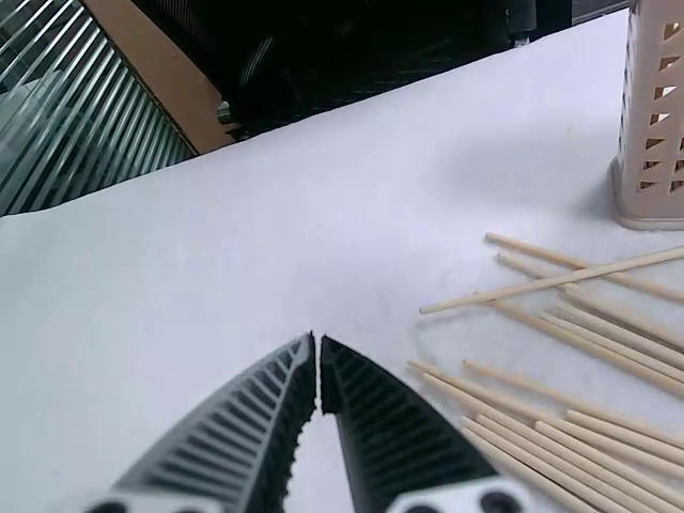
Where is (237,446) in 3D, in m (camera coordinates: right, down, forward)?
(-0.018, 0.037, 0.094)

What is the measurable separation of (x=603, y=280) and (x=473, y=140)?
0.514 feet

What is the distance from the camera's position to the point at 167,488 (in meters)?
0.082

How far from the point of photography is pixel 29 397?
1.227ft

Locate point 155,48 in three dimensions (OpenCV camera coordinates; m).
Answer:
(-0.308, -0.355, 0.854)

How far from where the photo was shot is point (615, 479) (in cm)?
20.8

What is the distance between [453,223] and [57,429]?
0.310 metres

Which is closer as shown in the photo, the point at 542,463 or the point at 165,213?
the point at 542,463

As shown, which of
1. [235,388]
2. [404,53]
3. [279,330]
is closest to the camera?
[235,388]

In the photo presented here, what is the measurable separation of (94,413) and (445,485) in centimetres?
32.2

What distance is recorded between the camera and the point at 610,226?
11.10 inches

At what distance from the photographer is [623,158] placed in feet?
0.869

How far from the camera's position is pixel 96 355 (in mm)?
376

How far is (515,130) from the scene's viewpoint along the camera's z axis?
1.197ft

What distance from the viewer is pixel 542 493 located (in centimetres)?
21.6

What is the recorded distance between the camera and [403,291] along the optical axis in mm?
306

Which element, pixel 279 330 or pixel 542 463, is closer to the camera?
pixel 542 463

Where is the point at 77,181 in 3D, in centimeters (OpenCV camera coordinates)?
(-41.0, -11.3, 78.6)

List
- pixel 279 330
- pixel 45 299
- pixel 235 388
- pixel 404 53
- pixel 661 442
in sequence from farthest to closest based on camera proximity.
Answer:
pixel 404 53 → pixel 45 299 → pixel 279 330 → pixel 661 442 → pixel 235 388

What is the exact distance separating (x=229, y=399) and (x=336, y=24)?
2.152 ft

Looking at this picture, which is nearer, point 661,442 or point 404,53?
point 661,442

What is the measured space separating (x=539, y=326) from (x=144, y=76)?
33.83 inches

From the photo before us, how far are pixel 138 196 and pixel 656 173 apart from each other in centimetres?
44.0
